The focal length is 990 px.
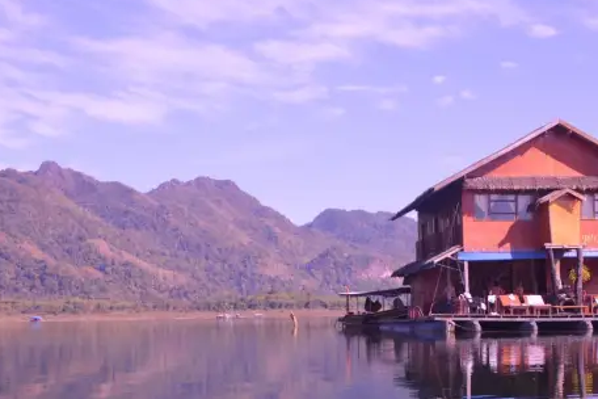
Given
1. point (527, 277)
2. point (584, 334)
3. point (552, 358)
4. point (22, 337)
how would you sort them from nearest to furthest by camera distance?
point (552, 358) < point (584, 334) < point (527, 277) < point (22, 337)

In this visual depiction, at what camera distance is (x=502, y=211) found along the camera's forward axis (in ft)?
152

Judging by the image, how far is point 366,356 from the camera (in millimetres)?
36978

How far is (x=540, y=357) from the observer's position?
29929 millimetres

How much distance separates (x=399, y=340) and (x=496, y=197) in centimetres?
821

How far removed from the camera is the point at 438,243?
5224cm

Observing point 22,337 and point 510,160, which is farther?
point 22,337

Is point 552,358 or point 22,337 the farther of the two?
point 22,337

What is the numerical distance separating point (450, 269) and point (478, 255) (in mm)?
4600

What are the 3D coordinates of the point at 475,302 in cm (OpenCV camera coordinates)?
(811, 473, 4510)

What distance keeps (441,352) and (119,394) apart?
14080 millimetres

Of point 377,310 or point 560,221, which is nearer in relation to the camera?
point 560,221

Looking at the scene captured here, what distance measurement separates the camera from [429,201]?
172 feet

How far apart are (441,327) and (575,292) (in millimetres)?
7568

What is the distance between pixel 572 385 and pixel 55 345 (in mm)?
37579

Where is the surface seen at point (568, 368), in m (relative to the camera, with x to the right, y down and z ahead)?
(7.12, 4.45, 25.70)

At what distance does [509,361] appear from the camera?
29.1m

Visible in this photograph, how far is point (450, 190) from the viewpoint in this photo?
47.9m

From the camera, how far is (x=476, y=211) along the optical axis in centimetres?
4625

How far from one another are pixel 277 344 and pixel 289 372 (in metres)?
19.4

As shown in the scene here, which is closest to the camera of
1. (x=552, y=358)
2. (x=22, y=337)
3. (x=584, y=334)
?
(x=552, y=358)

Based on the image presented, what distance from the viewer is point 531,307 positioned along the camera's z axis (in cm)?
4296

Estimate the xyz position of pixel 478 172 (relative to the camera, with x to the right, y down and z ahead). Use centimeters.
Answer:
(843, -126, 4648)
